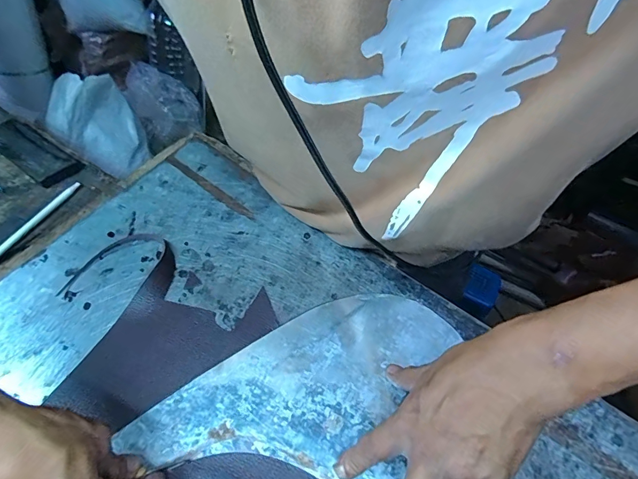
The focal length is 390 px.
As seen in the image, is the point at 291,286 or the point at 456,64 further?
the point at 291,286

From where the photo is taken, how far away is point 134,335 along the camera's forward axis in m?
0.36

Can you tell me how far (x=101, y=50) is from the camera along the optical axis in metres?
1.59

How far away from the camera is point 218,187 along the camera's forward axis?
0.47 metres

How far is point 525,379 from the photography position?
0.765 ft

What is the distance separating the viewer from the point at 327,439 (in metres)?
0.32

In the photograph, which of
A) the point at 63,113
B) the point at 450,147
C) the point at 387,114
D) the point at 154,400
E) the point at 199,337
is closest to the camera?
the point at 387,114

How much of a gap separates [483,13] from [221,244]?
322 mm

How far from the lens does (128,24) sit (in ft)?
5.06

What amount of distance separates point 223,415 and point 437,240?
0.795 feet

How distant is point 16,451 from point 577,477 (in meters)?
0.39

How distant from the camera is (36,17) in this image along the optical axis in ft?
5.15

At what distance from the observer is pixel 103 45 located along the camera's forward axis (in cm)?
158.5

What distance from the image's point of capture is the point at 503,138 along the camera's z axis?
242 millimetres

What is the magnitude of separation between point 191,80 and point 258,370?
1620 mm

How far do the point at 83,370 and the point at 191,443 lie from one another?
4.70 inches

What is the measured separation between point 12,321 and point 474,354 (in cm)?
39.8

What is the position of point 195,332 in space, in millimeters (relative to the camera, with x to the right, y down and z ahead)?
(-117, 88, 366)

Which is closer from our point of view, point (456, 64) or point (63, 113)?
point (456, 64)

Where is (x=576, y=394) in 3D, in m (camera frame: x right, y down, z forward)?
(0.145, 0.088, 0.229)

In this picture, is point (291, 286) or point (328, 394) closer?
point (328, 394)

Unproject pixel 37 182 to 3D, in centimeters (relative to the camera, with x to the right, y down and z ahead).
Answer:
(-35.3, -7.1, 47.8)

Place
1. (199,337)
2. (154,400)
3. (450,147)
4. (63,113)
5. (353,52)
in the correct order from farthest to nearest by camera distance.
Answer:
(63,113)
(199,337)
(154,400)
(450,147)
(353,52)
